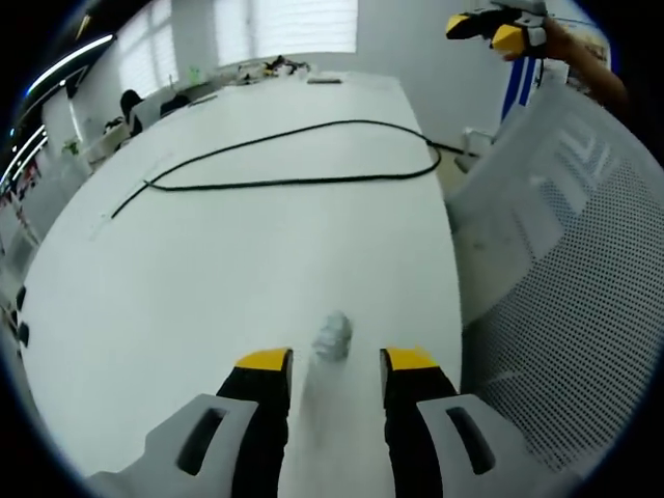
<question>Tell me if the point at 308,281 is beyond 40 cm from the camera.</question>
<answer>No</answer>
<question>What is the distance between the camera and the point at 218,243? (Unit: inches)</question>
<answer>8.3 in</answer>
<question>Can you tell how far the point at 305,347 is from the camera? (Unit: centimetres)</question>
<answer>15.2 cm</answer>
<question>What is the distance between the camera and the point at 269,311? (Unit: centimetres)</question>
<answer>16.9 cm</answer>
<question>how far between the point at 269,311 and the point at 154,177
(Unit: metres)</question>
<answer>0.394 m</answer>
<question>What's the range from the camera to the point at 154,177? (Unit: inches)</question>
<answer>12.3 in</answer>
